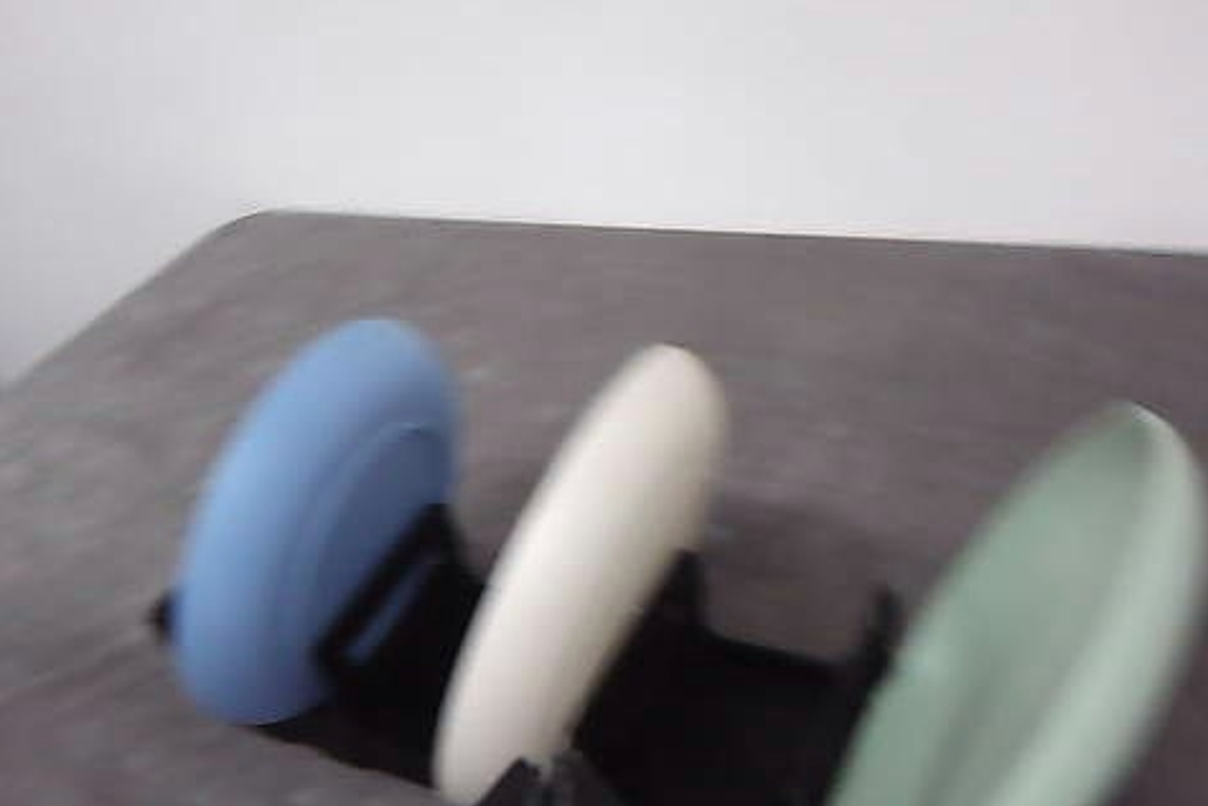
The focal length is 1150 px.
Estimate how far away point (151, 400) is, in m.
0.88
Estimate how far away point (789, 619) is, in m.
0.55
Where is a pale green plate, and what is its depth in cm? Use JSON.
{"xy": [1015, 708], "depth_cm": 41.8}
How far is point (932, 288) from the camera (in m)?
0.72
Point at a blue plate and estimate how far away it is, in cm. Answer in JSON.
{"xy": [326, 471], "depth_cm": 46.2}
